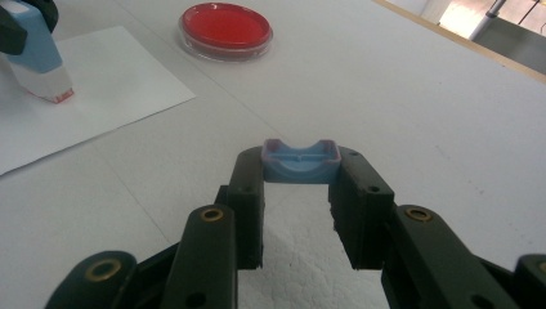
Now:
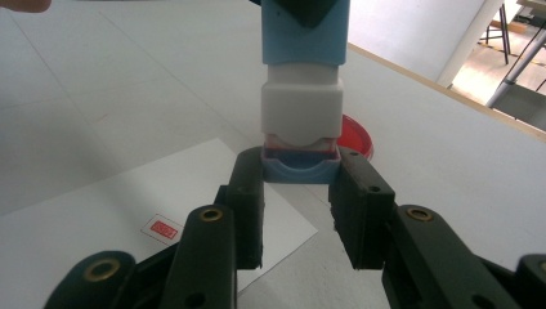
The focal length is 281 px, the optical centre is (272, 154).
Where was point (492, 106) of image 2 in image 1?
[473, 40]
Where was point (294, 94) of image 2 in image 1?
out of view
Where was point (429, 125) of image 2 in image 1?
[349, 26]
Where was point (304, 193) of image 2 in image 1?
[195, 70]
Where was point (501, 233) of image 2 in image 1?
[377, 104]
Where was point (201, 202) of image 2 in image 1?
[91, 72]
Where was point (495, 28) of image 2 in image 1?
out of view
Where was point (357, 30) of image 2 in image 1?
out of view
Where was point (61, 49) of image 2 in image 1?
out of view
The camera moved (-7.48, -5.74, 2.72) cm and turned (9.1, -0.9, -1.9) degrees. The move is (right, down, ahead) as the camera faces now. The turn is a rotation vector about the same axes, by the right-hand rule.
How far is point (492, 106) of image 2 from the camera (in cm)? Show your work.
Match in image 1: (473, 40)
Lens distortion: small
Corrected for the turn = (473, 40) rotated by (-9.1, 0.9, 1.9) degrees = (473, 95)
Disparity in x = 473 - 492 = -19 px
Pixels from centre = 473 - 272 = 201 px
Depth = (focal length · move right - pixels from centre · move ahead) / disparity = (281 · (-7.48) - 201 · 2.72) / (-19) = (-2101.88 - 546.72) / (-19) = -2648.6 / (-19) = 139.4 cm
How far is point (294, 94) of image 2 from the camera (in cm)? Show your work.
Match in image 1: out of view, so can't triangulate
Depth ≈ 7.8 cm
